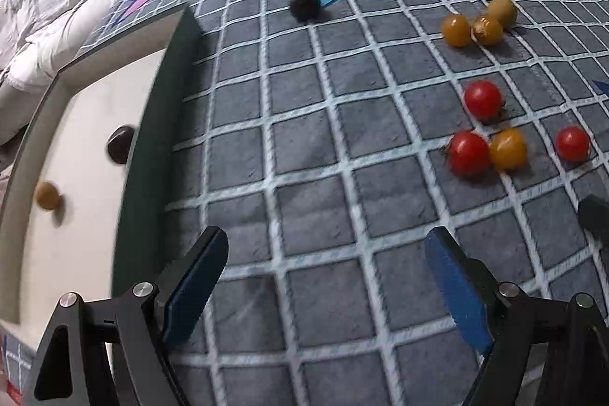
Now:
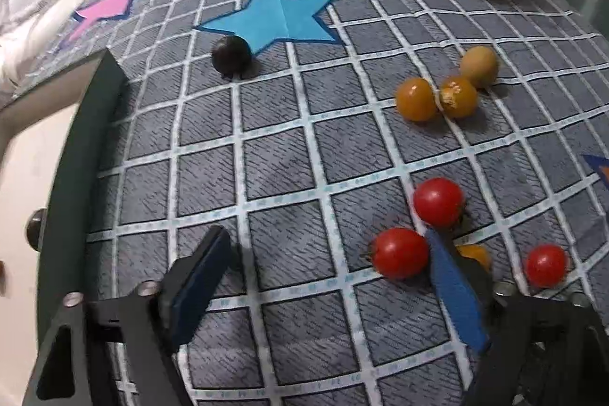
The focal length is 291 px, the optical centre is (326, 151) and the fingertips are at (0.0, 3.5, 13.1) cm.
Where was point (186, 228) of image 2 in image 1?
[280, 122]
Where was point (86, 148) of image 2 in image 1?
[174, 78]
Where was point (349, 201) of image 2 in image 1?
[415, 95]
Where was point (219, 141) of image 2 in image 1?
[304, 62]
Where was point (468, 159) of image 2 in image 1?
[500, 72]
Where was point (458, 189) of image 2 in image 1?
[496, 88]
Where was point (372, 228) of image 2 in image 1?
[435, 110]
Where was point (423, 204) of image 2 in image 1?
[471, 98]
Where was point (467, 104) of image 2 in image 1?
[495, 35]
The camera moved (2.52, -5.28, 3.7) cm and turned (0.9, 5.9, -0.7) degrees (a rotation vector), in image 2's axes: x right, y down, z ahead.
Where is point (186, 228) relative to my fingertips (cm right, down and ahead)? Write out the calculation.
In image 1: (280, 122)
Lens distortion: too large to triangulate
Depth ≈ 12.7 cm
Right of the camera ≈ -6.8 cm
Down from the camera ≈ 3.8 cm
From the fingertips = (right, down, depth) − fingertips = (-6.8, 3.8, 12.7) − (0.0, 3.5, 13.1) = (-6.8, 0.3, -0.4) cm
Between the fingers? no
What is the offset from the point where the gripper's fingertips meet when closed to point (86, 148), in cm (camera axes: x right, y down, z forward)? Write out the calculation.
In image 1: (174, 78)
Lens distortion: too large to triangulate
Depth ≈ 14.1 cm
Right of the camera ≈ -15.4 cm
Down from the camera ≈ -0.2 cm
From the fingertips = (right, down, depth) − fingertips = (-15.4, -0.2, 14.1) − (0.0, 3.5, 13.1) = (-15.4, -3.7, 1.0) cm
Between the fingers? no
